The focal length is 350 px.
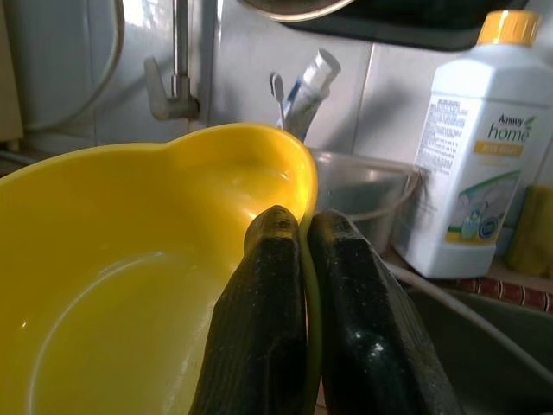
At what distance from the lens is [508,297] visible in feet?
1.060

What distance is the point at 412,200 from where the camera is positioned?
335 mm

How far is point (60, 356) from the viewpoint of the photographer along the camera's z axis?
0.401 ft

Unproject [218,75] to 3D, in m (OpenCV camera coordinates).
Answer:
(-0.073, -0.162, 0.440)

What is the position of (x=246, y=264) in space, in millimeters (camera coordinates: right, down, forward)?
(-6, 12, 68)

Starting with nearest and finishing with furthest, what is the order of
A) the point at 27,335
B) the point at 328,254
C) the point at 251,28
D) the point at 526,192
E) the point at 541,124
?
the point at 328,254 → the point at 27,335 → the point at 541,124 → the point at 526,192 → the point at 251,28

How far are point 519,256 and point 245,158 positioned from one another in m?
0.355

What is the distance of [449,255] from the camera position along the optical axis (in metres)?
0.314

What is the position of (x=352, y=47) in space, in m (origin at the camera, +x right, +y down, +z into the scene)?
(0.086, -0.174, 0.385)

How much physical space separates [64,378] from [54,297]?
0.029 metres

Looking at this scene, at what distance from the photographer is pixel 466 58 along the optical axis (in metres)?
0.294

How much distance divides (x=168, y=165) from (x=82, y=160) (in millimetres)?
29

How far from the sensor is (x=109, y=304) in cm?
13.4

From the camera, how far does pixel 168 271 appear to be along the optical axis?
5.67 inches

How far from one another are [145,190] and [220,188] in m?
0.029

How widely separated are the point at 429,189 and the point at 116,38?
0.394 meters

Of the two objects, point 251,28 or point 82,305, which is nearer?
point 82,305

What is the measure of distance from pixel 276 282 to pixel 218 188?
85 mm

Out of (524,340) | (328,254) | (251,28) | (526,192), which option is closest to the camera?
(328,254)

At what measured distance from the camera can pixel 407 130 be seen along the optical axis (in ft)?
1.281

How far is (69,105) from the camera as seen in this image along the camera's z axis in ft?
1.718

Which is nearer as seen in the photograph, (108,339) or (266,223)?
(266,223)

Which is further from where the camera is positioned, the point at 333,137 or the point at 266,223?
the point at 333,137
